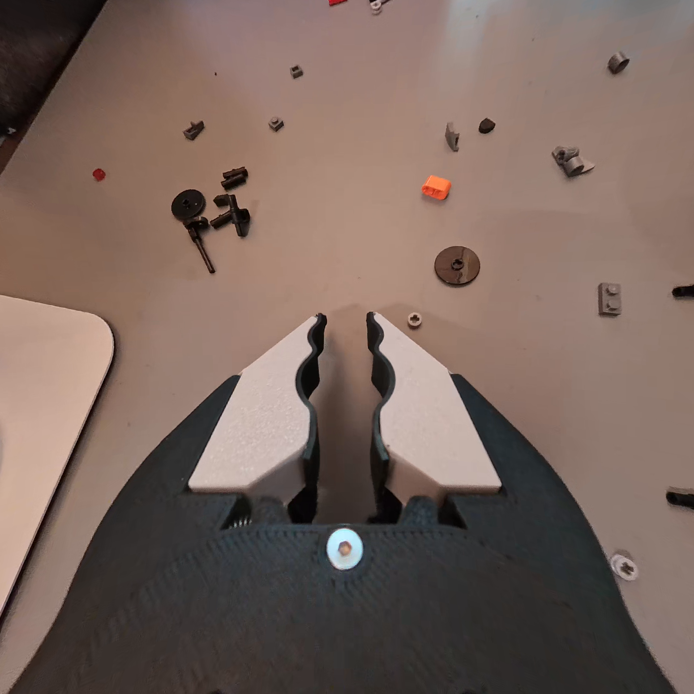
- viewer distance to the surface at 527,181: 17.1 cm
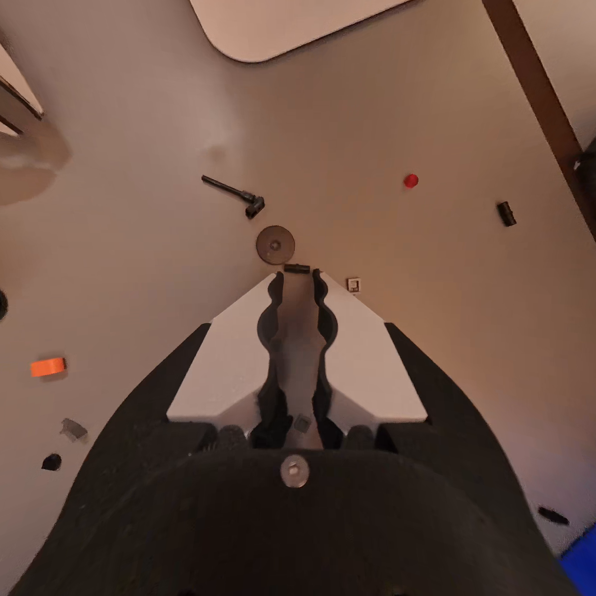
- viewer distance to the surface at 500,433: 16.3 cm
